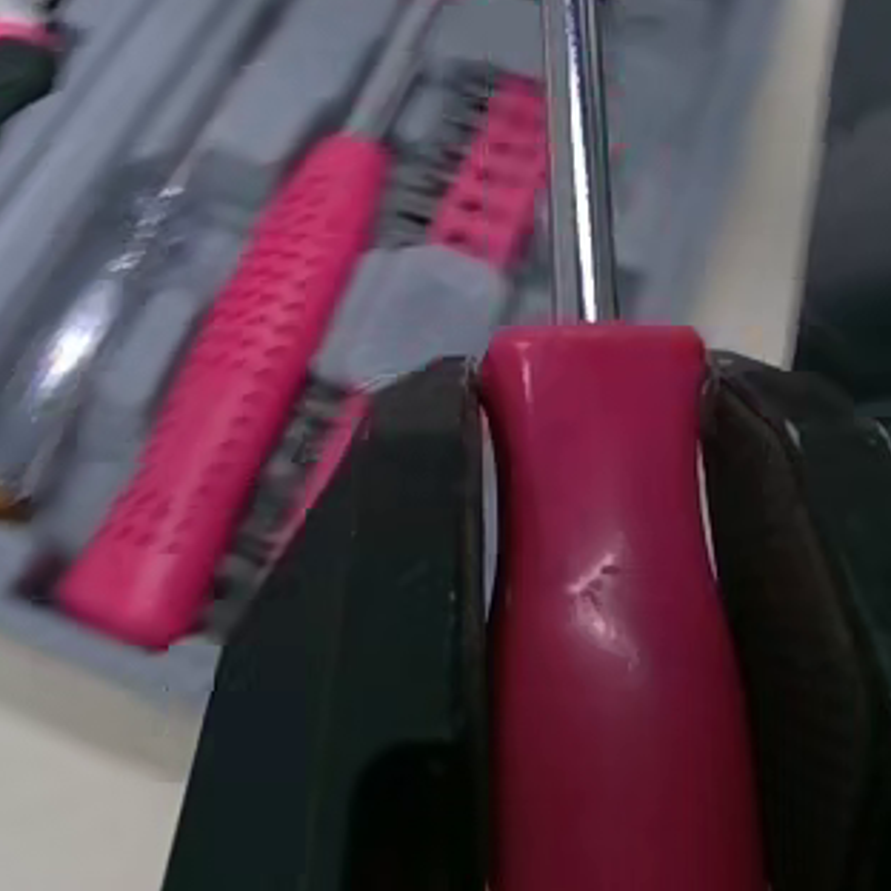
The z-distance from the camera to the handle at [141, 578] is 0.17 m.
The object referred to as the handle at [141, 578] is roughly 0.10 m long.
